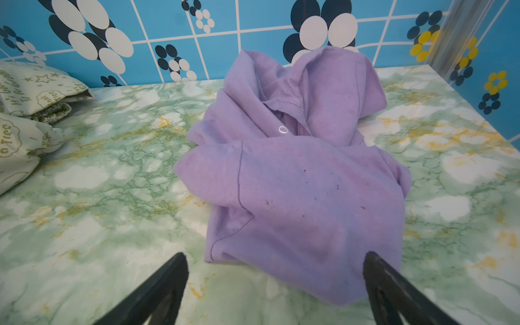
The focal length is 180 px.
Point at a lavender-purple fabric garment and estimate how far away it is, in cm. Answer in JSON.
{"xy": [295, 183], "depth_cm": 14.1}
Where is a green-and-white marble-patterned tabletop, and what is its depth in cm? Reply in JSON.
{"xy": [98, 183], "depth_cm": 24.1}
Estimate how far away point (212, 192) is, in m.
0.152
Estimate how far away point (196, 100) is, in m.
0.349
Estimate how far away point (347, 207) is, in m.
0.139
